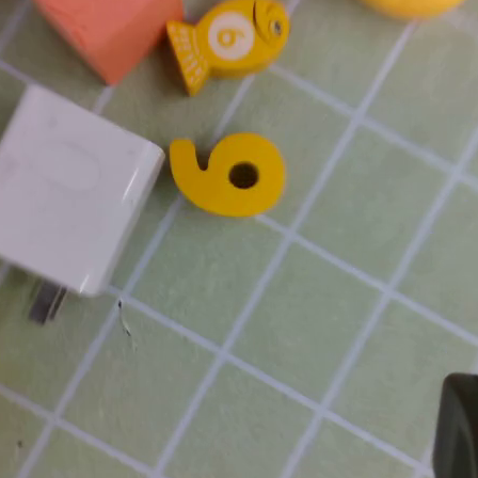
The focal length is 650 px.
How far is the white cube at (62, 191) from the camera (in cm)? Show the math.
Physical span ≈ 5.1 cm
Edges: (26, 269), (99, 116)
Span in the image = sqrt((99 - 26)^2 + (269 - 116)^2) = 170 px
Distance from the camera = focal length * physical span / span in the image = 650 * 5.1 / 170 = 19.5 cm
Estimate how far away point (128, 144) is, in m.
0.200
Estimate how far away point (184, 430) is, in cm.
22.7
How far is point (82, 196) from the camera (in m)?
0.199
